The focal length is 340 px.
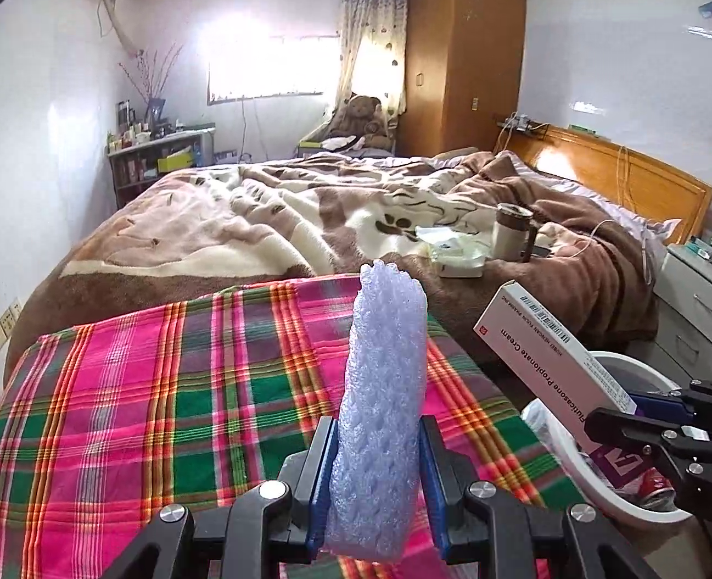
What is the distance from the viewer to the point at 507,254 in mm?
712

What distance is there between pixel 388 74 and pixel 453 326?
2.368 m

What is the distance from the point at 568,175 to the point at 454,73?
90.3 cm

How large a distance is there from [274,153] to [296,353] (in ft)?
7.961

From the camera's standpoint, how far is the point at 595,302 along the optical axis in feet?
2.235

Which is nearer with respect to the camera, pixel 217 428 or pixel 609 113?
pixel 217 428

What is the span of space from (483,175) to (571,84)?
93.8 centimetres

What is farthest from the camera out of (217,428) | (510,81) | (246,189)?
(510,81)

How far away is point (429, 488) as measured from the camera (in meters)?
0.077

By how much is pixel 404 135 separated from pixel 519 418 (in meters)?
2.503

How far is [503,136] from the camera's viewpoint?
1.731 metres

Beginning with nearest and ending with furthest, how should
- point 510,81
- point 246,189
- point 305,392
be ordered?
1. point 305,392
2. point 246,189
3. point 510,81

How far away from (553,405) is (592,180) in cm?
159.7

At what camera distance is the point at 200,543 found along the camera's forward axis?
0.056m

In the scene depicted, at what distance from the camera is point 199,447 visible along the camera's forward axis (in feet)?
0.747

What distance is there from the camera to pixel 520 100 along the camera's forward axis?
1788mm

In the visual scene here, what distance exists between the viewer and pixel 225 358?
1.044ft

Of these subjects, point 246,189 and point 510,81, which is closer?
point 246,189

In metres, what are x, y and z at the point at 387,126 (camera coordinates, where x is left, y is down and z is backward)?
(-0.222, -1.275, -2.400)

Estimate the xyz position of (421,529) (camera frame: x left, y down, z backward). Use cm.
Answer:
(-4.1, 15.6, -17.7)

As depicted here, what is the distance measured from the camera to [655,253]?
713 millimetres

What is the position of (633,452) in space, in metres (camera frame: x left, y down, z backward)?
(-0.127, 0.069, -0.102)

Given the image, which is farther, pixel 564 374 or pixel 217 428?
pixel 217 428
